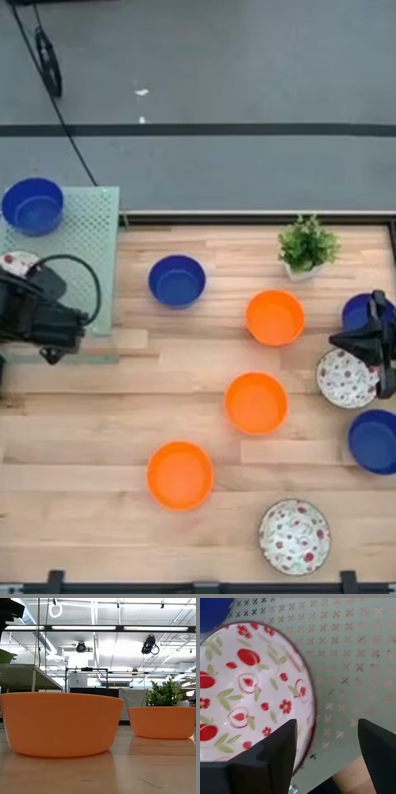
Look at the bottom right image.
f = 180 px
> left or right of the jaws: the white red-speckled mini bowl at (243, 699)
I'm going with left.
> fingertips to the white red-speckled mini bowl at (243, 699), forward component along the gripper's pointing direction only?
Roughly 47 millimetres.
